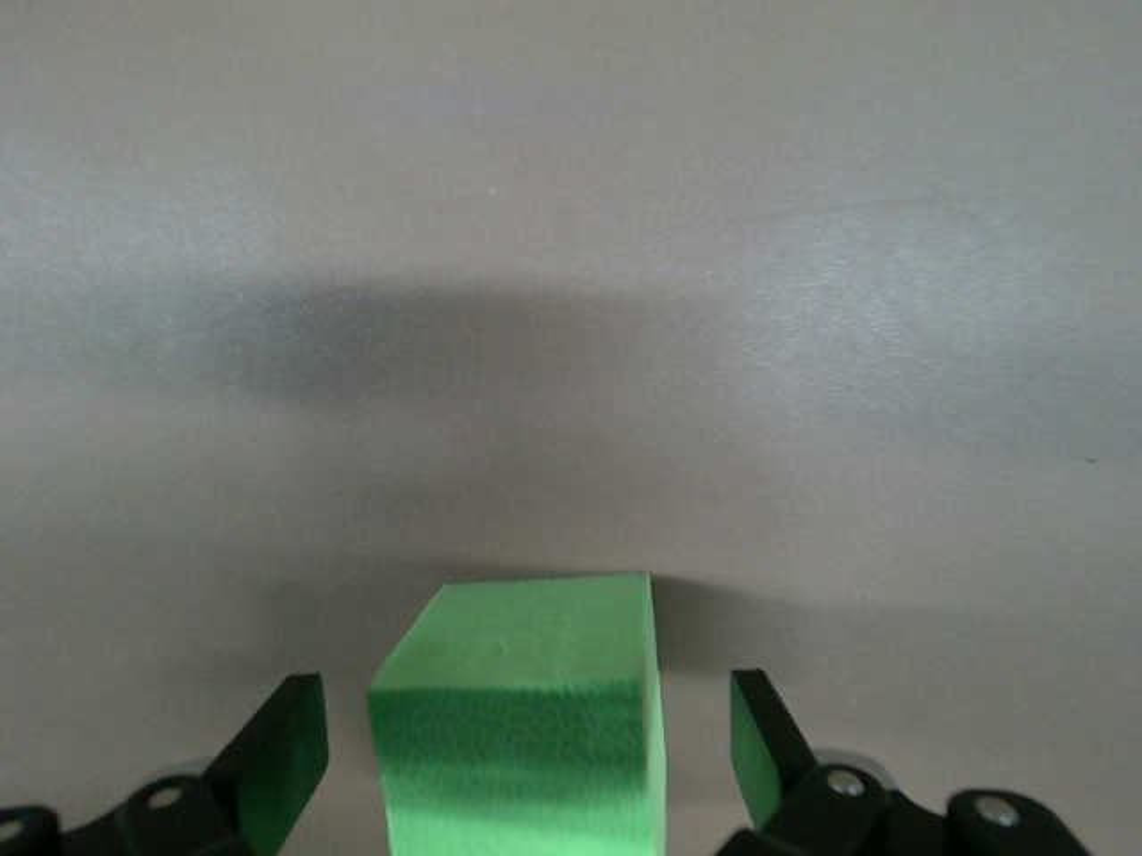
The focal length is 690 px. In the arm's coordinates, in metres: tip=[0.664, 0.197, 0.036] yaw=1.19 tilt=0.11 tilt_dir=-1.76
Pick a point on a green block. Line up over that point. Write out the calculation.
Green block: at (518, 699)
Where the gripper would land: (529, 681)
Gap right in the picture: about 0.002 m
Gap up in the picture: about 0.009 m (measured parallel to the ground, though from here the point appears below the landing spot)
Picture right, in the arm's axes = (cos(yaw), sin(yaw)) = (cos(1.19), sin(1.19)) = (0.372, 0.928)
Picture up, in the arm's axes = (-sin(yaw), cos(yaw)) = (-0.928, 0.372)
Move = gap right * picture right + gap up * picture up = 0.002 * (0.372, 0.928) + 0.009 * (-0.928, 0.372) = (-0.008, 0.005) m
Target = tip + move = (0.664, 0.197) + (-0.008, 0.005) = (0.656, 0.202) m
Length of the move = sqrt((-0.008)^2 + 0.005^2) = 0.009 m
Lined up already (within 0.02 m)? 0.009 < 0.02, so yes
